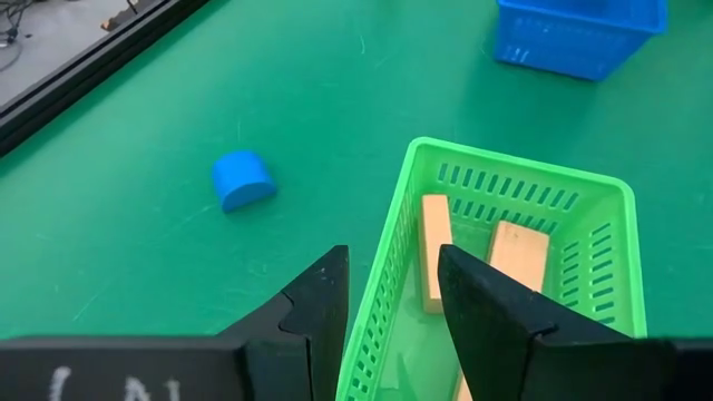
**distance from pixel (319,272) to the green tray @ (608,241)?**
16.1 cm

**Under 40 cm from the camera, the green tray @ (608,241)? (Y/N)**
Y

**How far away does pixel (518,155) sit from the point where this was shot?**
26.2 cm

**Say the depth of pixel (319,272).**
8.5 cm

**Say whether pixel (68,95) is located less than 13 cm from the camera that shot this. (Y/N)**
N

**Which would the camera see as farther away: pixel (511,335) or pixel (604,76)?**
pixel (604,76)

